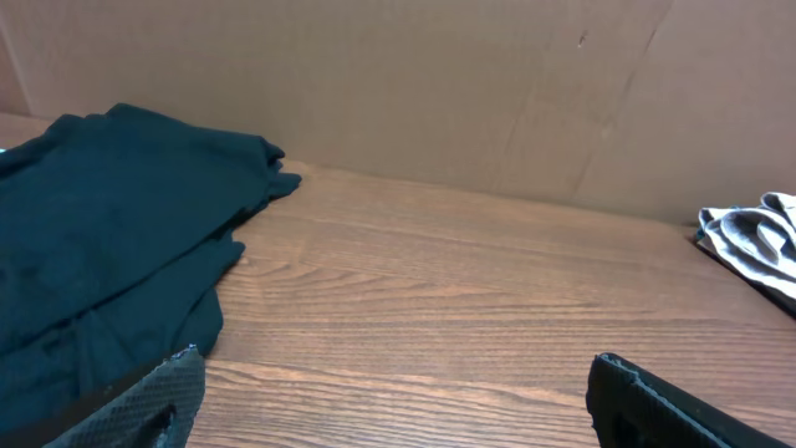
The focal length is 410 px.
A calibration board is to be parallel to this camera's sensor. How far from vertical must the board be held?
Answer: 29 degrees.
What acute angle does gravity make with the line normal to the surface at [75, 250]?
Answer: 10 degrees.
